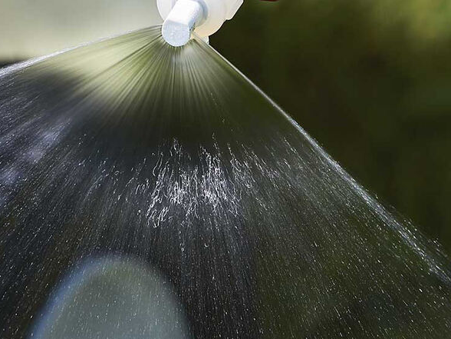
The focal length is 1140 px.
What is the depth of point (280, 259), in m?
0.46
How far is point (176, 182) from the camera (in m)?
0.42
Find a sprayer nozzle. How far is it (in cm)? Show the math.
Position in the image: (182, 21)
Edge pixels: (168, 43), (195, 1)
Apparent size = √((195 − 168)² + (43 − 1)²) = 50 px
Physical size ≈ 1.5 cm
Distance from the camera = focal length × physical size / apparent size = 1140 × 1.5 / 50 = 34.2 cm
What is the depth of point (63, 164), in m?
0.44
